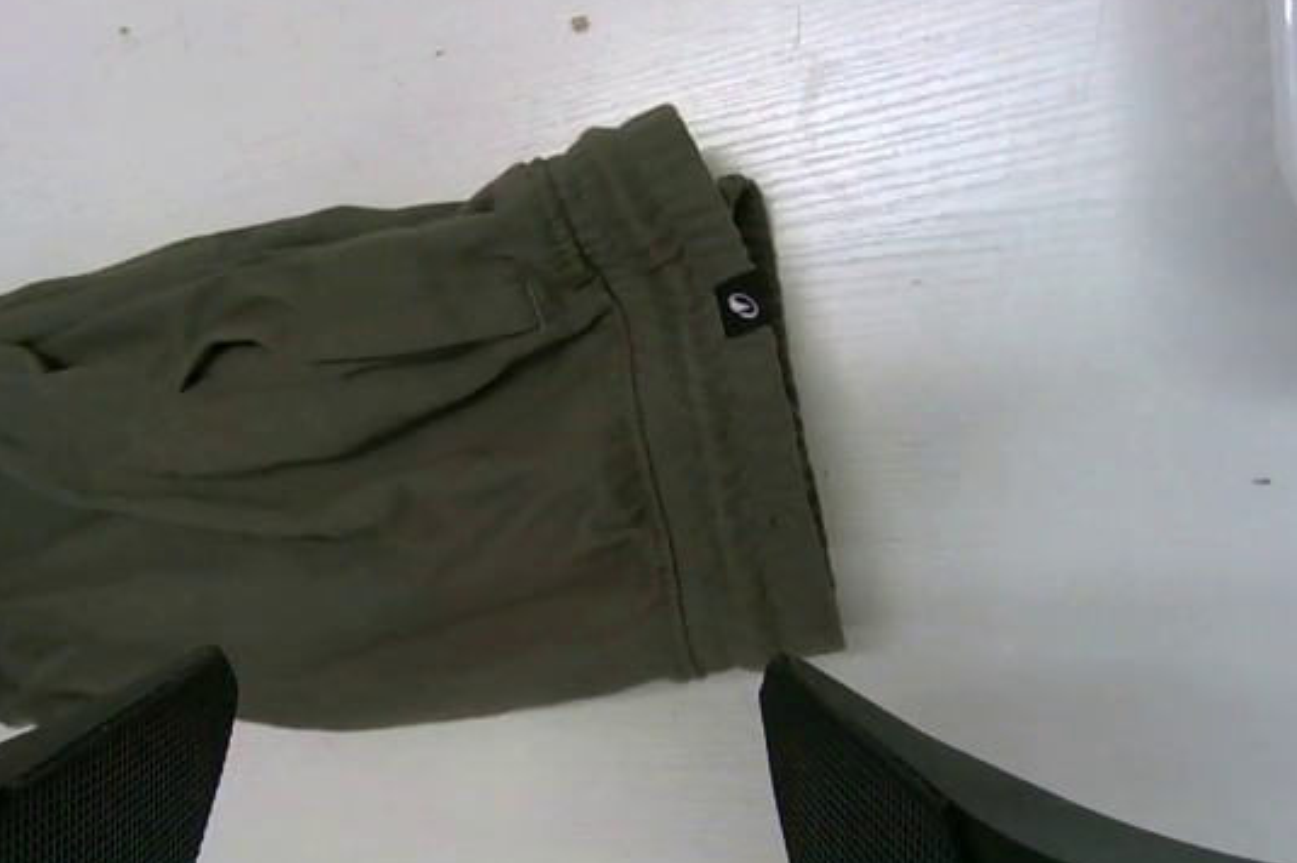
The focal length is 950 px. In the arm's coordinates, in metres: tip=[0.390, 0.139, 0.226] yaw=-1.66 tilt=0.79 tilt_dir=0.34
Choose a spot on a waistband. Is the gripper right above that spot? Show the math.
Waistband: at (716, 476)
Where the gripper would land: (737, 518)
Gap right in the image ≈ -0.007 m
Gap up in the image ≈ 0.014 m
Image right, in the arm's axes = (cos(yaw), sin(yaw)) = (cos(-1.66), sin(-1.66)) = (-0.089, -0.996)
Image up, in the arm's axes = (-sin(yaw), cos(yaw)) = (0.996, -0.089)
Move = gap right × image right + gap up × image up = -0.007 × (-0.089, -0.996) + 0.014 × (0.996, -0.089) = (0.015, 0.006) m
Target = tip + move = (0.390, 0.139) + (0.015, 0.006) = (0.405, 0.145) m
Distance to move = √(0.015² + 0.006²) = 0.016 m
Lined up (within 0.02 m)? 0.016 < 0.02, so yes
